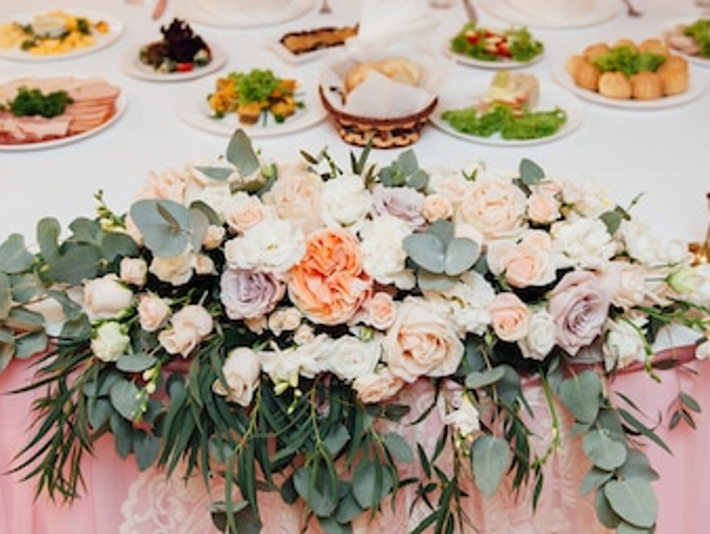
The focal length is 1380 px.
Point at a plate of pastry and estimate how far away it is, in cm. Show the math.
Position in the image: (629, 74)
Endpoints: (555, 70), (702, 85)
Apparent size = √((702 - 555)² + (85 - 70)²) = 148 px
Actual size ≈ 23.6 cm
Distance = focal length · actual size / apparent size = 1380 · 23.6 / 148 = 220.1 cm
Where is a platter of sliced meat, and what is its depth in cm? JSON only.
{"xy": [34, 112], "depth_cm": 209.3}
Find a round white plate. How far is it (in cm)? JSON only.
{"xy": [40, 144], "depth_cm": 202.3}
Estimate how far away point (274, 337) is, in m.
1.600
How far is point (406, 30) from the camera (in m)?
2.096
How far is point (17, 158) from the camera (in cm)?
200.9
